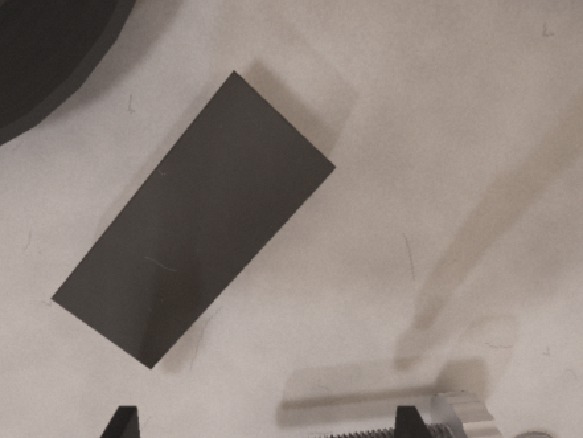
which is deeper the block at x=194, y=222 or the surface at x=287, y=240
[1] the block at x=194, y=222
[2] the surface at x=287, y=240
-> [2] the surface at x=287, y=240
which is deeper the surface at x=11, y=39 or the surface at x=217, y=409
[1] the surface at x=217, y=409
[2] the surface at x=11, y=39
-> [1] the surface at x=217, y=409
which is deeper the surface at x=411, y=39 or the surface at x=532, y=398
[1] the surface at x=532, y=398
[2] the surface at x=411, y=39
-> [1] the surface at x=532, y=398
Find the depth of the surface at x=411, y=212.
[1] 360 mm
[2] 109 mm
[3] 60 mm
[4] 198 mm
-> [2] 109 mm
